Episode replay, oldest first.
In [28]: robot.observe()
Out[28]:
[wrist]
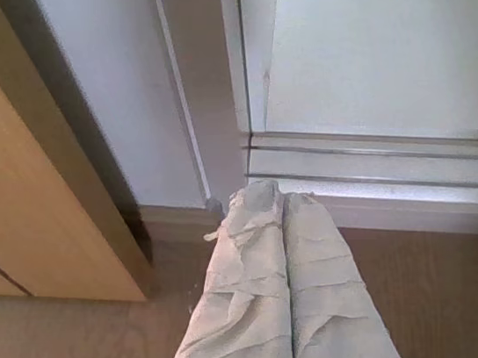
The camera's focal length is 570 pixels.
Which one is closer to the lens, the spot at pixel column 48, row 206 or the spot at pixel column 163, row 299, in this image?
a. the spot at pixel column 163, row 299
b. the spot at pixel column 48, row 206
b

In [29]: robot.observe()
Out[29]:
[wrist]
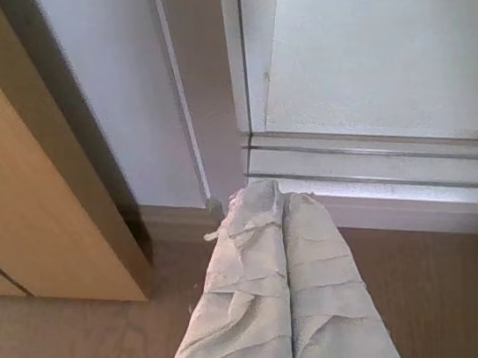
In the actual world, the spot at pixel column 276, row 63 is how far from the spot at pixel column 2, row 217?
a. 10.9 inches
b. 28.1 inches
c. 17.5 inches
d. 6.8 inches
c

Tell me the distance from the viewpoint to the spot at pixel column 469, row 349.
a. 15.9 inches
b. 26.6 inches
b

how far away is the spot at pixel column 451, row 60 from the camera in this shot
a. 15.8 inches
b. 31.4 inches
b

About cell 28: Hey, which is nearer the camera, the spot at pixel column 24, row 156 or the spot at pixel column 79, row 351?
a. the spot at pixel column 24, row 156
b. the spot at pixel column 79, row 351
a

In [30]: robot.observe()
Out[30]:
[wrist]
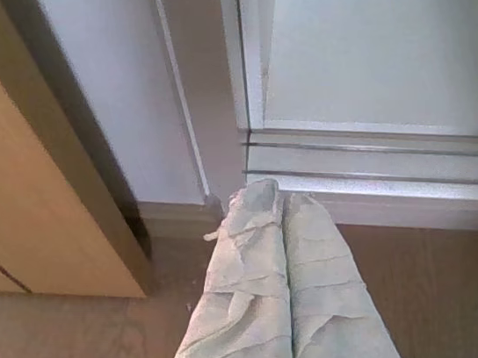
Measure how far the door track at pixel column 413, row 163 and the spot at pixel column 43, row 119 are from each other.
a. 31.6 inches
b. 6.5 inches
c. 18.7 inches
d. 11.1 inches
c

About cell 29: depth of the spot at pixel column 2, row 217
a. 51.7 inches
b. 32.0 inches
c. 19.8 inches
c

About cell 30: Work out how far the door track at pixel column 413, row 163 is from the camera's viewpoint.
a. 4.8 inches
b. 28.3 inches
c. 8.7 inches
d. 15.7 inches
b

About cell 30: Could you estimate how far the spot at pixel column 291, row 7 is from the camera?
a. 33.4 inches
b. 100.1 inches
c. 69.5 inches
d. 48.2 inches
a

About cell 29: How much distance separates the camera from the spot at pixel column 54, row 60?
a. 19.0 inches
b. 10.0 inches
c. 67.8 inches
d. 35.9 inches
a

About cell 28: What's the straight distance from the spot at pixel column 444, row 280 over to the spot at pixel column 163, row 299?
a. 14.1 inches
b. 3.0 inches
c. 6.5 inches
a

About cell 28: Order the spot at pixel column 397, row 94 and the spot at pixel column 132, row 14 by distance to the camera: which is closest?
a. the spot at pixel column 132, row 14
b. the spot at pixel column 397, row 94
a

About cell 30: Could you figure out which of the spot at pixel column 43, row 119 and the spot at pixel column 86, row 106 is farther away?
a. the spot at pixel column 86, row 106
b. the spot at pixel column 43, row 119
a

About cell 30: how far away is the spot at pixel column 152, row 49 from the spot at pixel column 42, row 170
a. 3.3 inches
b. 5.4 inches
b

